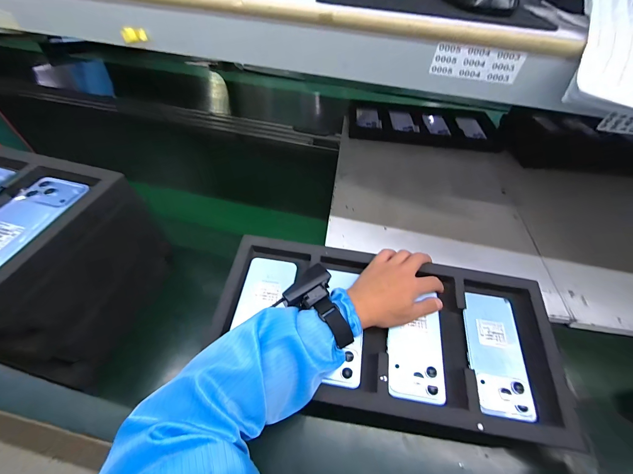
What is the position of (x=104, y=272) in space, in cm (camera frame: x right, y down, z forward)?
(-30.5, 5.2, 39.2)

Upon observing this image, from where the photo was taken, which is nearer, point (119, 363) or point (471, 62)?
point (471, 62)

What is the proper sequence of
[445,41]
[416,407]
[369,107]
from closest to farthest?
[445,41] < [416,407] < [369,107]

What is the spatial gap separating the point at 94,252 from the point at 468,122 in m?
1.032

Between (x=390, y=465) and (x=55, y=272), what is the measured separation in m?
0.496

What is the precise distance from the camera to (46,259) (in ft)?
1.007

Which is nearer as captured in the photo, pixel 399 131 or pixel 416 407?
pixel 416 407

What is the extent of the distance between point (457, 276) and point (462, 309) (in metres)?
0.050

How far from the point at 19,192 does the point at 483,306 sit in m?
0.669

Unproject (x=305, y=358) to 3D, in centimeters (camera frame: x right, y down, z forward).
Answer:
(-1.1, 13.2, 29.6)

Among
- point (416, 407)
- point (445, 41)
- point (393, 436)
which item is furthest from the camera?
point (393, 436)

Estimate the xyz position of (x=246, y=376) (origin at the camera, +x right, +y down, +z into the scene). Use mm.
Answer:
(-71, 143, 278)

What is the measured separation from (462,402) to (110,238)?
526mm

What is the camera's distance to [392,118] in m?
0.909

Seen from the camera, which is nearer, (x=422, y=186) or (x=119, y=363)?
(x=119, y=363)

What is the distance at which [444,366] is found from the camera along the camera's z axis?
37.4 centimetres

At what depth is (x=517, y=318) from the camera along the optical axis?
1.341ft

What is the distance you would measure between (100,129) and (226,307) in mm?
961

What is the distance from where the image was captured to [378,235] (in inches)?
23.61

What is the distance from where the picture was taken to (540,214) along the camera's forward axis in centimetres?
89.5

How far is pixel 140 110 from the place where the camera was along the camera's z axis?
1002 millimetres

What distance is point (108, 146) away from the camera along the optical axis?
964 millimetres

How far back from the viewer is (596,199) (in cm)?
75.5
